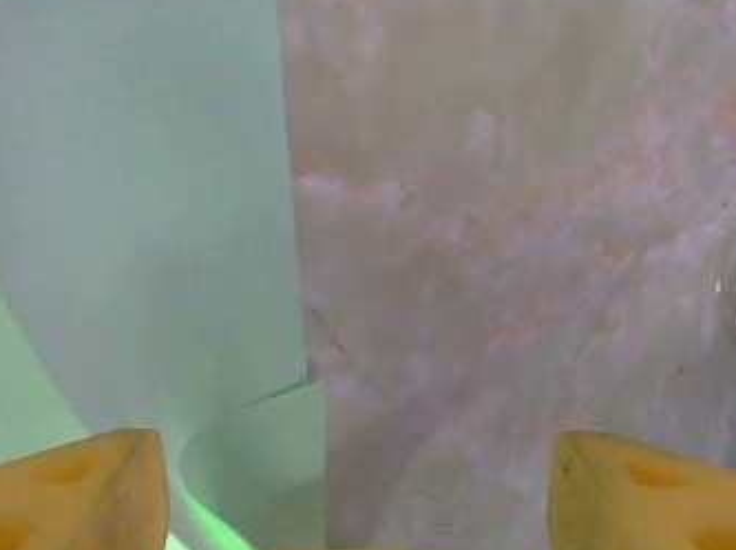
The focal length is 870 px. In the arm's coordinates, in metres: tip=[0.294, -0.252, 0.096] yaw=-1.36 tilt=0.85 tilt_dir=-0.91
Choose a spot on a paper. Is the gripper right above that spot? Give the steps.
Paper: at (104, 233)
Going straight down, the gripper lands at: (23, 257)
Offset right in the image ≈ 0.016 m
Offset up in the image ≈ 0.001 m
Image right, in the arm's axes = (cos(yaw), sin(yaw)) = (cos(-1.36), sin(-1.36)) = (0.209, -0.978)
Image up, in the arm's axes = (-sin(yaw), cos(yaw)) = (0.978, 0.209)
Move = offset right × image right + offset up × image up = 0.016 × (0.209, -0.978) + 0.001 × (0.978, 0.209) = (0.004, -0.015) m
Goal = tip + move = (0.294, -0.252) + (0.004, -0.015) = (0.298, -0.267) m
Distance to move = √(0.004² + (-0.015)²) = 0.016 m
Lined up (within 0.02 m)? 0.016 < 0.02, so yes
